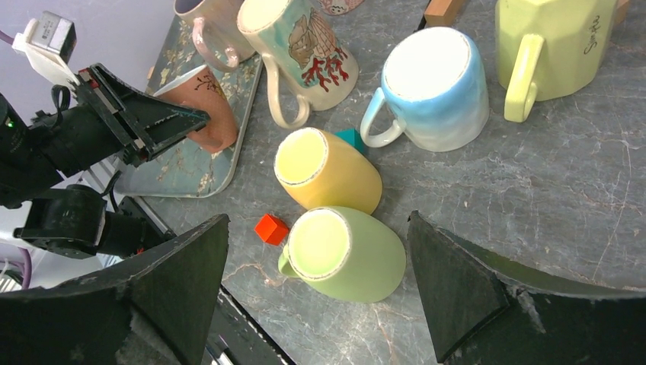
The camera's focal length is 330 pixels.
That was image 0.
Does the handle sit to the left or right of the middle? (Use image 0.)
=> right
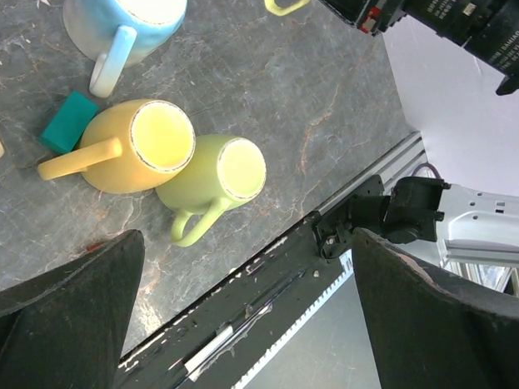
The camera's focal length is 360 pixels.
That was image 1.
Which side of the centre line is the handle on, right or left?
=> left
